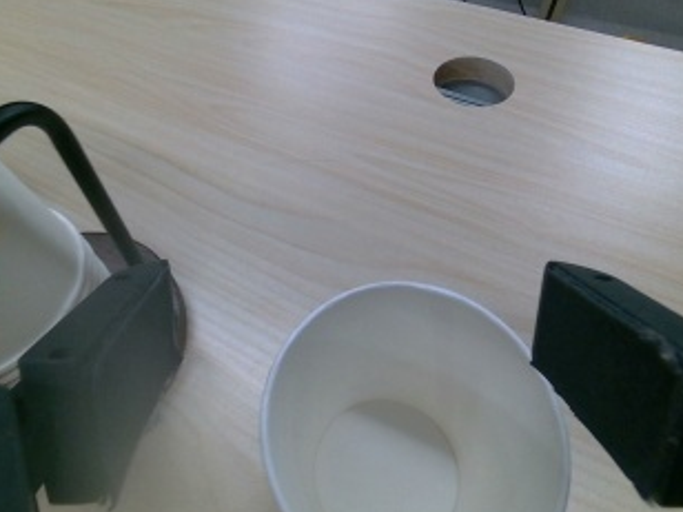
Operator: Taking the loose upright cup near (418, 408) as the closer one, how much farther is the point at (455, 23)? Use centimeters.
Robot: 14.8 cm.
Operator: Would the point at (7, 338) be farther from the viewpoint than the point at (271, 222)? Write 1 for yes and 0 for no.
Robot: 0
Operator: please estimate depth for the point at (318, 446)
Use centimeters.
Robot: 18.4 cm.
Operator: Please verify whether the lens is less than 3 cm from the point at (74, 353). Write 1 for yes and 0 for no.
Robot: 0
Operator: camera to the point at (273, 222) distance pls
Use centimeters.
Robot: 24.4 cm.
Operator: Give the depth of the point at (293, 213) relative to the camera. Use centimeters.
Robot: 24.8 cm.
